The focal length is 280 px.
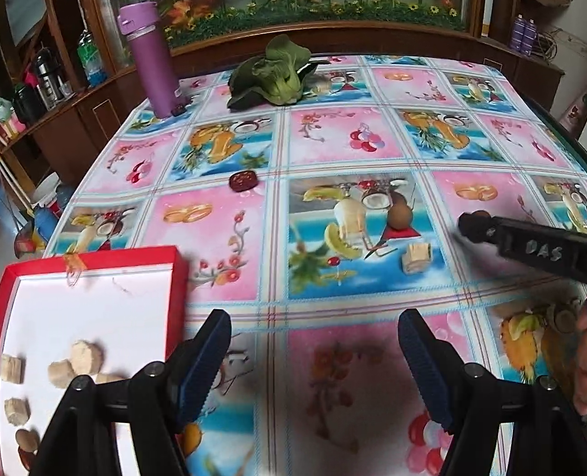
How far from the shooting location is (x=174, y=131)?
37.1 cm

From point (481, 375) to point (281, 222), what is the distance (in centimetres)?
19.3

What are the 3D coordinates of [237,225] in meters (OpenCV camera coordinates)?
(-0.049, -0.011, 0.239)

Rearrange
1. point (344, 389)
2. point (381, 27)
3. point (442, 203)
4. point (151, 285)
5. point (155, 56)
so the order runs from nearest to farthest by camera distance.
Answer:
1. point (344, 389)
2. point (151, 285)
3. point (442, 203)
4. point (155, 56)
5. point (381, 27)

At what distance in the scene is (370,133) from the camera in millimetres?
305

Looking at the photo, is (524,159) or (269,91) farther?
(269,91)

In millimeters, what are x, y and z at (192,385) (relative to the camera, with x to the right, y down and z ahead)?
(-32, 45, 73)

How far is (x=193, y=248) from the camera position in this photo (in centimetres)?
23.0

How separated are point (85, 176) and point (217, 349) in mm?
379

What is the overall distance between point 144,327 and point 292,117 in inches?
11.86

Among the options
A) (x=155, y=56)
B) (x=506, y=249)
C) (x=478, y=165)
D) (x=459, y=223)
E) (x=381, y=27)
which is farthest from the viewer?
(x=381, y=27)

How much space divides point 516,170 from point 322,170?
0.782 ft

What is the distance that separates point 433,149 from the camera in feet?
0.910

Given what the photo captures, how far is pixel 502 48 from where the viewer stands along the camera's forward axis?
32.26 inches

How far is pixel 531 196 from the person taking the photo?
222 mm

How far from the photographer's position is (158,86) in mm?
373

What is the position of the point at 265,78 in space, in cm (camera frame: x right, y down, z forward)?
(-4.1, -21.2, 32.8)

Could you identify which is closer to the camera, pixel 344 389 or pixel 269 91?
pixel 344 389

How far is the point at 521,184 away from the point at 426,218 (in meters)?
0.150

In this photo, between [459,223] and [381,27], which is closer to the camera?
[459,223]

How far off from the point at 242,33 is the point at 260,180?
1055 mm

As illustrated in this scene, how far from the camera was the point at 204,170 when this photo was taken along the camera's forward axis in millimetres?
295

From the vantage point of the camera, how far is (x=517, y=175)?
242 millimetres
